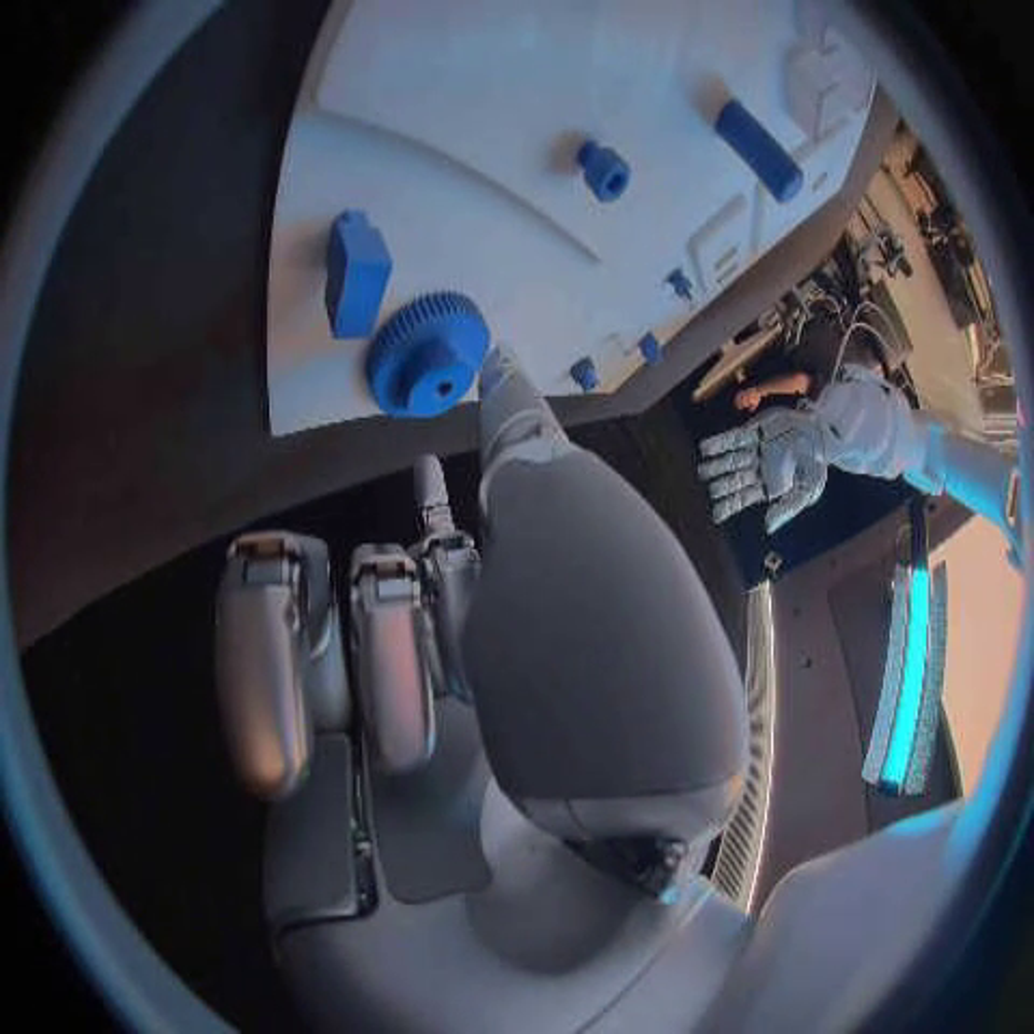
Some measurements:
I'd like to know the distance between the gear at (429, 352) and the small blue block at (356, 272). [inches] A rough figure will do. 2 inches.
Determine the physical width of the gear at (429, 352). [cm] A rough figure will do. 6 centimetres.
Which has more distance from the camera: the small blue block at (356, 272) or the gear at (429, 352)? The gear.
